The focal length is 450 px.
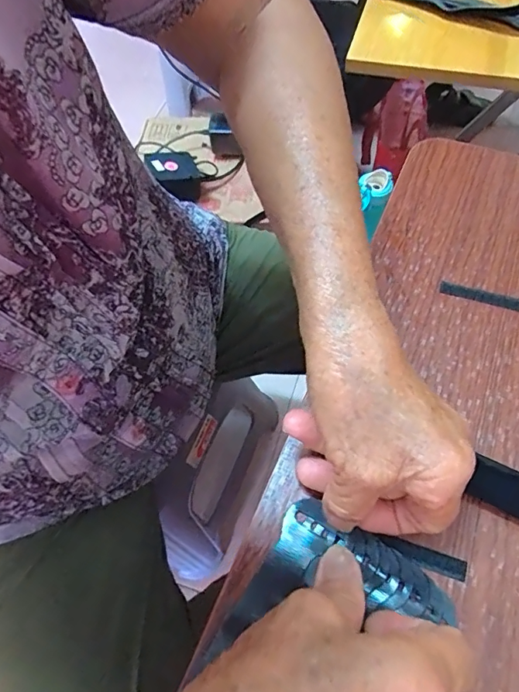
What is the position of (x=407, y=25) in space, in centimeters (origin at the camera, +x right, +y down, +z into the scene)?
(18.2, -39.2, 53.3)

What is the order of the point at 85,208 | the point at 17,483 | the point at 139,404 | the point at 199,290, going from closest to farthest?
the point at 85,208 < the point at 17,483 < the point at 139,404 < the point at 199,290

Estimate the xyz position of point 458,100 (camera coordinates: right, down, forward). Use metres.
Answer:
(0.539, -0.666, 1.173)

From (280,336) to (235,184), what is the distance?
460mm

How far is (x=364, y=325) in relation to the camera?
7.38 inches

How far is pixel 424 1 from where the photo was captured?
0.524 metres

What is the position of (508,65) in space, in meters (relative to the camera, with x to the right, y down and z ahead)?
(0.263, -0.296, 0.452)

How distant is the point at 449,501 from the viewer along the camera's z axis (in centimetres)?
18.6

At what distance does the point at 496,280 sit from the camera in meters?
0.302

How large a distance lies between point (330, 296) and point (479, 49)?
0.479 meters

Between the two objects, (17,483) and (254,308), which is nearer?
(17,483)

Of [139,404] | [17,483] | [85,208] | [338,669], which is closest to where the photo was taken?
[338,669]

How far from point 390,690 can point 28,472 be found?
0.248 metres

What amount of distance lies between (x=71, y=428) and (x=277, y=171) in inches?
7.63

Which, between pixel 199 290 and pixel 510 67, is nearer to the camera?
pixel 199 290

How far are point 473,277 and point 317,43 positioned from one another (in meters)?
0.177

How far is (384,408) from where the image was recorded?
0.182 meters

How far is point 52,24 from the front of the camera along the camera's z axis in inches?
7.39

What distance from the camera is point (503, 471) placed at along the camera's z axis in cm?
22.6

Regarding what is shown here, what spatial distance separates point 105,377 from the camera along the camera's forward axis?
11.23 inches

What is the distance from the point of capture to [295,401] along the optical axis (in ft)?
2.716

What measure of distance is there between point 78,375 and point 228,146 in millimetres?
663

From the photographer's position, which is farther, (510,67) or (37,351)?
(510,67)
